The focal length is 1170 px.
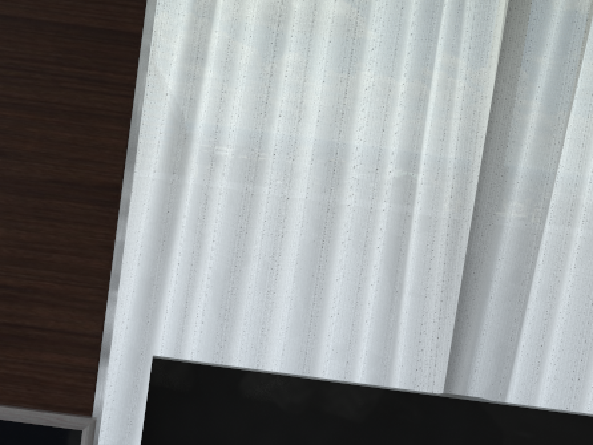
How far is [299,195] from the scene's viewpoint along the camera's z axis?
3649 mm

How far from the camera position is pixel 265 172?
11.8 ft

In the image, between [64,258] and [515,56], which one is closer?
[64,258]

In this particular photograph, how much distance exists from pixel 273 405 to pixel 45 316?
19.4 inches

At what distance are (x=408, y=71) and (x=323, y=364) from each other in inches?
37.3

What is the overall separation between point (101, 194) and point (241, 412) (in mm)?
533

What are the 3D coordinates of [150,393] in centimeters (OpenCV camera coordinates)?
(-28, 33, 226)

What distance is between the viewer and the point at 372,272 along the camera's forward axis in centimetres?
369

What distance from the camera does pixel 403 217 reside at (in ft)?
11.8

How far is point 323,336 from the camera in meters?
3.70

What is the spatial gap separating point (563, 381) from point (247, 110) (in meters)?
1.28

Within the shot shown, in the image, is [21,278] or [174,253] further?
[174,253]

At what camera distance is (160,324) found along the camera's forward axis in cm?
363

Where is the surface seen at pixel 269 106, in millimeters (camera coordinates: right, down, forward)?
(-83, -347, 3529)

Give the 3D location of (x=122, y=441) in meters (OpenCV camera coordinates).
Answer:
(-0.54, 0.68, 3.62)

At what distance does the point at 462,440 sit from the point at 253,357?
1399 millimetres

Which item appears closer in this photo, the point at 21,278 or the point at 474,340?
the point at 21,278

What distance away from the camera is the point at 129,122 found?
2.04 meters

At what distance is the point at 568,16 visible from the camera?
11.7 feet

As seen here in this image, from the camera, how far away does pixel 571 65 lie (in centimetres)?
355

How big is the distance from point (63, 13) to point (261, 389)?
81 centimetres
